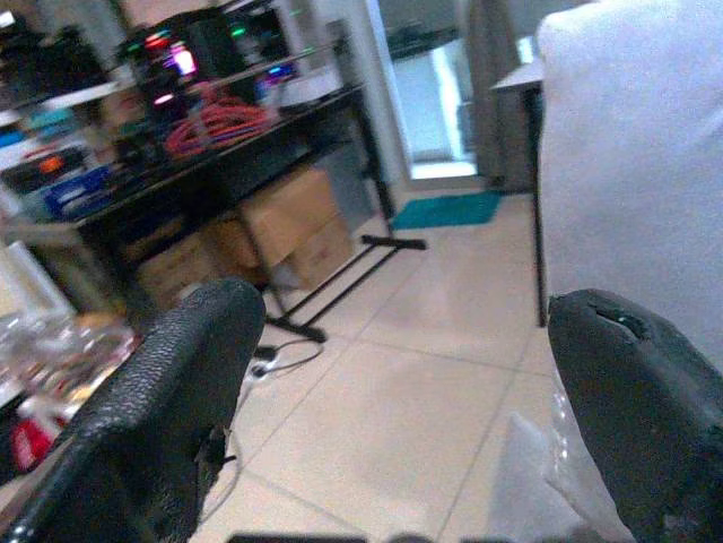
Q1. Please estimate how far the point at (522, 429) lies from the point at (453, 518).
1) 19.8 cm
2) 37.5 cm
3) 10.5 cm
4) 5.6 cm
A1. 2

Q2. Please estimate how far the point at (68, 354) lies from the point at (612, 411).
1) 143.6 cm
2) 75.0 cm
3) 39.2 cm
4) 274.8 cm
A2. 1

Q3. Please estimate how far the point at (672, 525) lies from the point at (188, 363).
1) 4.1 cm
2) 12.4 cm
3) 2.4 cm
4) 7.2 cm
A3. 4

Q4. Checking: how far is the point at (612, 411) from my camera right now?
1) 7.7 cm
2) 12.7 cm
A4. 1

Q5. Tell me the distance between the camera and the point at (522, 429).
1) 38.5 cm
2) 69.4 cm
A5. 2

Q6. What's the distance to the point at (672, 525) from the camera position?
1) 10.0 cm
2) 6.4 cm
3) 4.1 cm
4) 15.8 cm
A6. 2

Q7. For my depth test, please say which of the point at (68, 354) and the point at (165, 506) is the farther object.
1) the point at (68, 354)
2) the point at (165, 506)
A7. 1

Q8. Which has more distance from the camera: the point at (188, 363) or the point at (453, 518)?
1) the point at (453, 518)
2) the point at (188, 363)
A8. 1

